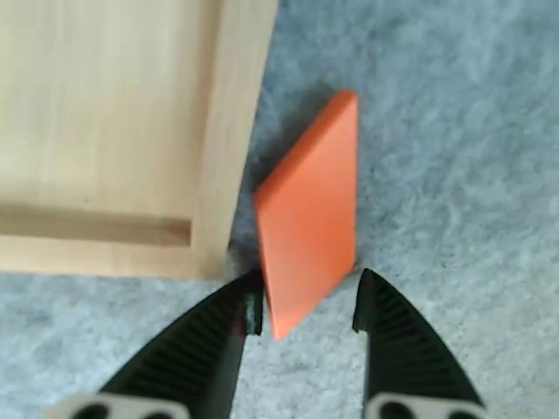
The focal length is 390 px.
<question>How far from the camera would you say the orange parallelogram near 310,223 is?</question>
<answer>about 10.1 centimeters</answer>
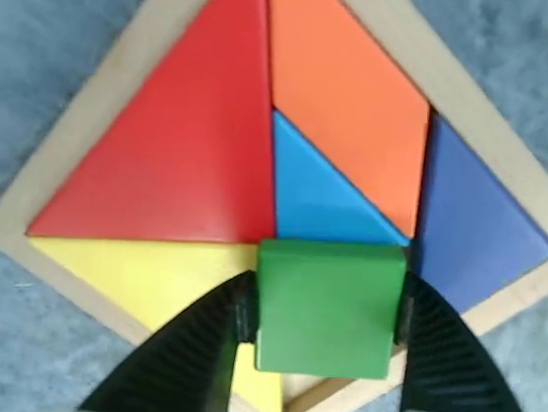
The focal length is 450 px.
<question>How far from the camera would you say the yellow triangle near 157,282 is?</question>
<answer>about 13.0 centimeters</answer>
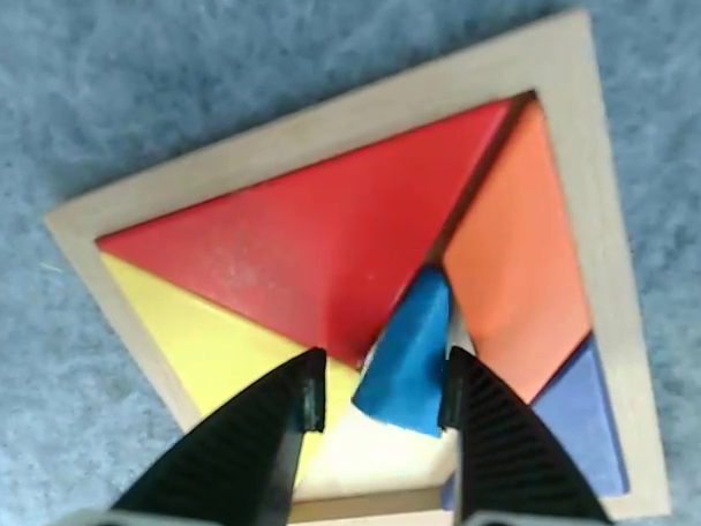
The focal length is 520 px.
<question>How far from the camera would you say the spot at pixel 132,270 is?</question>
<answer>about 12.5 centimeters</answer>
